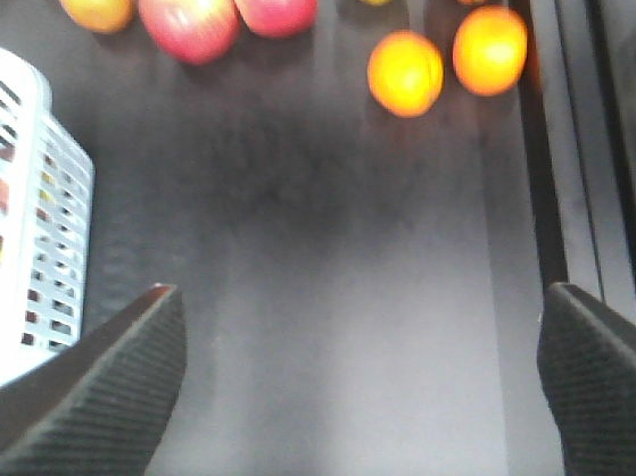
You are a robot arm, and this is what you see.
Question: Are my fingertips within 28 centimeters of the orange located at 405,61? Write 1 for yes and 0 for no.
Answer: 0

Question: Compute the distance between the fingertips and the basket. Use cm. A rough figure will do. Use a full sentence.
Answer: The separation between the fingertips and the basket measures 44 centimeters.

